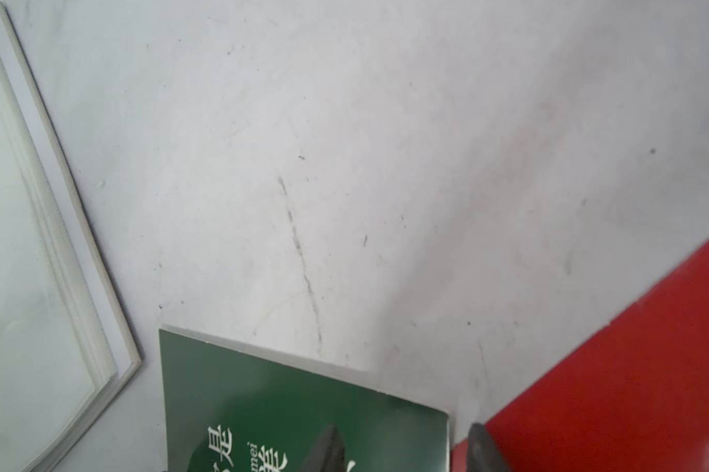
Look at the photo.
* **the green card L/R of the fingertips:** left
* **approach-axis distance from fingertips to the green card:** 3.4 centimetres
